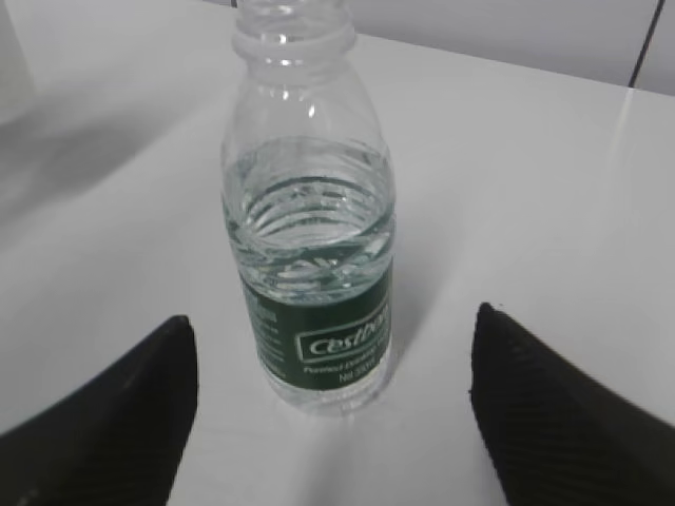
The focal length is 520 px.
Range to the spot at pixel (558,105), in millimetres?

Around 416 millimetres.

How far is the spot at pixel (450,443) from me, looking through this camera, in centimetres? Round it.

Around 22 centimetres.

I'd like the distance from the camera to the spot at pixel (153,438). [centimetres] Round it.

Around 9 centimetres.

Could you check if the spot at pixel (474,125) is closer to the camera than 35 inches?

Yep.

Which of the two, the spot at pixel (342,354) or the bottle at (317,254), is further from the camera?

The spot at pixel (342,354).

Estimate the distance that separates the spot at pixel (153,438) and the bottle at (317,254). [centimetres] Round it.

Around 8 centimetres.

